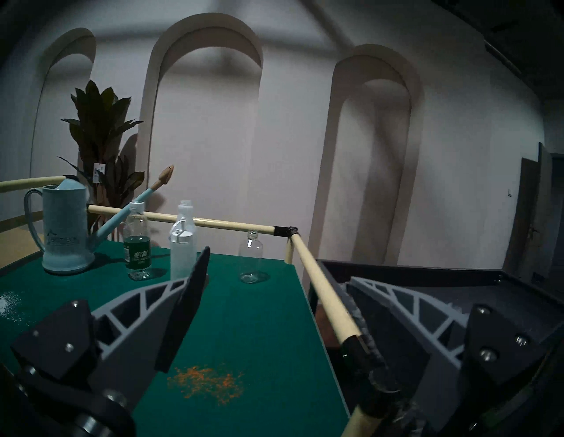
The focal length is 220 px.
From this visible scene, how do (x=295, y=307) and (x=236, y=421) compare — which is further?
(x=295, y=307)

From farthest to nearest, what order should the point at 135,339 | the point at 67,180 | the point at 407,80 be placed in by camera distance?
the point at 407,80 → the point at 67,180 → the point at 135,339

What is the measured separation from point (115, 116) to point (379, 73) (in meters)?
2.05

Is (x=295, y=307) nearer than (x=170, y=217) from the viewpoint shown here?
Yes

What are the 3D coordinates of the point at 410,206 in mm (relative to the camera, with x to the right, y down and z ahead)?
(1084, -88, 1693)

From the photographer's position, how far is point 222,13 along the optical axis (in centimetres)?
128.6

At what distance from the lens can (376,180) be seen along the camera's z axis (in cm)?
182.3

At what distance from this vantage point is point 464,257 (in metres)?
1.83

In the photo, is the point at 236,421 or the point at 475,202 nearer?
the point at 236,421

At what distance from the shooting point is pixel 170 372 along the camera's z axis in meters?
0.26

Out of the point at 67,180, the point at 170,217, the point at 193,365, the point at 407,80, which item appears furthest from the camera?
the point at 407,80

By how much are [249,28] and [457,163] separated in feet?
6.58

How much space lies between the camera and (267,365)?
0.30m

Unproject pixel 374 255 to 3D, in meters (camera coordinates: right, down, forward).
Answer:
(0.886, 0.353, 1.941)

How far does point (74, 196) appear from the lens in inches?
16.89

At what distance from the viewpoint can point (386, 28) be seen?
1419mm

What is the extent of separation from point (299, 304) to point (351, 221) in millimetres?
1506

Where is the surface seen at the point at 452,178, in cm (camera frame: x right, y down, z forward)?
(151.9, -34.6, 168.4)

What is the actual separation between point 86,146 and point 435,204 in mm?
2627

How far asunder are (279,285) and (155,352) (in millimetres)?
516

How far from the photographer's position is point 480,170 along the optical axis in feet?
5.61

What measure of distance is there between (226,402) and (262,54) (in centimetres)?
179.9

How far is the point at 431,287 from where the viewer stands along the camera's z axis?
0.52 m
